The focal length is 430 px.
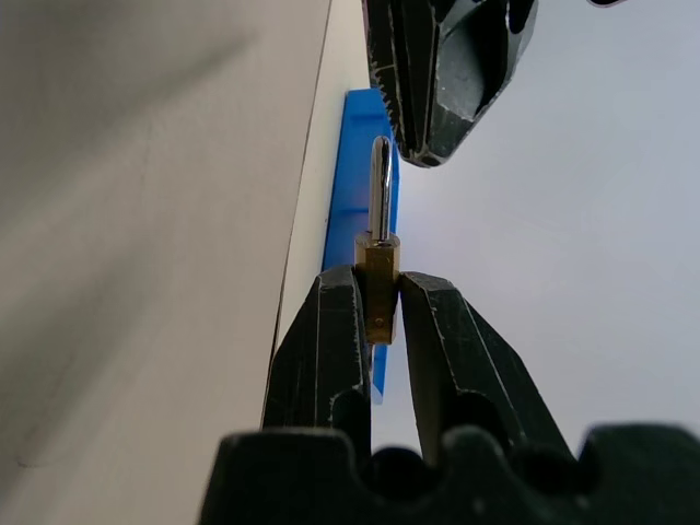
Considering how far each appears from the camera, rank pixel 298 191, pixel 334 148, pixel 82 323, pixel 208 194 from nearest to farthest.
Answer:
pixel 82 323, pixel 208 194, pixel 298 191, pixel 334 148

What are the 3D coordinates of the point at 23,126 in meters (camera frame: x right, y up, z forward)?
(-0.081, 0.035, 0.108)

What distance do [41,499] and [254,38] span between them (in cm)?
22.5

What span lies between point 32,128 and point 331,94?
379mm

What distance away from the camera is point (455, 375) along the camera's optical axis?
0.063m

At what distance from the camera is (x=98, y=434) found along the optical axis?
0.141 m

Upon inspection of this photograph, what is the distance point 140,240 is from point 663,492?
0.525ft

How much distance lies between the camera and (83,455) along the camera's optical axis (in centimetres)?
13.5

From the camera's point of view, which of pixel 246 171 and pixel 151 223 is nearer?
pixel 151 223

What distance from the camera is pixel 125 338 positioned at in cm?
15.3

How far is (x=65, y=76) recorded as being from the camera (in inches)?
4.66

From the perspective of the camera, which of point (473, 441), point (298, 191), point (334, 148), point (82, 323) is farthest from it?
point (334, 148)

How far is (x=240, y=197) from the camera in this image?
0.768 feet

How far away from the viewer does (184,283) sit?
188 millimetres

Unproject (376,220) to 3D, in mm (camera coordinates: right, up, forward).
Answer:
(8, 10, 104)

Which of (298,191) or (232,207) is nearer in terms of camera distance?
(232,207)

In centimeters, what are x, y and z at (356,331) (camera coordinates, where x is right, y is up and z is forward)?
(0.2, -1.1, 7.0)

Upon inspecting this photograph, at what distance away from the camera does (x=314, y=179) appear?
1.286ft

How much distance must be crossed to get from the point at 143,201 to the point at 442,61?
122mm

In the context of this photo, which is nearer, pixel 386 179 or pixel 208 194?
pixel 386 179

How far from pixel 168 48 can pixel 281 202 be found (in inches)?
6.02

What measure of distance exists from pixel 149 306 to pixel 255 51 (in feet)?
0.508

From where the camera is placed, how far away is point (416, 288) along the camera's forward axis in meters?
0.087
